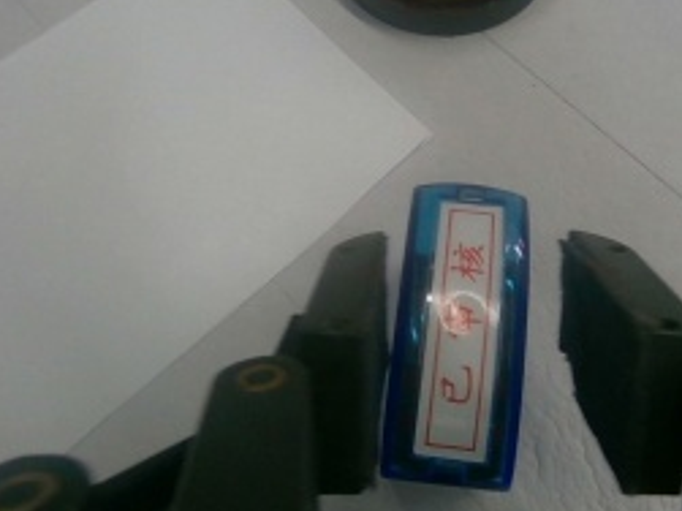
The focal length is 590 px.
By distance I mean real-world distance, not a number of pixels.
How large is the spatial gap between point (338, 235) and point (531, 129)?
0.197ft

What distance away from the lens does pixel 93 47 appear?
0.182 m

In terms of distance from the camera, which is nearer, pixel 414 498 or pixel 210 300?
pixel 414 498

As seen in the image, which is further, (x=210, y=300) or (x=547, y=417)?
(x=210, y=300)

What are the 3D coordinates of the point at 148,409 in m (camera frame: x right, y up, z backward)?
(-0.045, -0.036, -0.147)

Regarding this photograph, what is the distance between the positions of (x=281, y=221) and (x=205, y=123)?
3.7cm

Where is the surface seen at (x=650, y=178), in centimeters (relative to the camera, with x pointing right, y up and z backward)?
(8.3, 2.1, -14.7)

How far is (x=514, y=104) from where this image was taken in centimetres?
15.9

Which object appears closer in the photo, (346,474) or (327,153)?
(346,474)

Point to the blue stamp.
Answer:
(455,335)

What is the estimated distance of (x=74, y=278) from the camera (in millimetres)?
160

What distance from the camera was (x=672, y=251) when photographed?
5.54 inches

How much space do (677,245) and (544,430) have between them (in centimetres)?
5.9

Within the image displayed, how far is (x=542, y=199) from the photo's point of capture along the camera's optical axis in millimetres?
150

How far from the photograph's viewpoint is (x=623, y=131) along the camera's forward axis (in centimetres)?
15.2

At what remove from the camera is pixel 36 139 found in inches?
6.88

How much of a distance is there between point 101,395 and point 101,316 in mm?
19

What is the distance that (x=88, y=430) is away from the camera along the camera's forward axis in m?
0.148
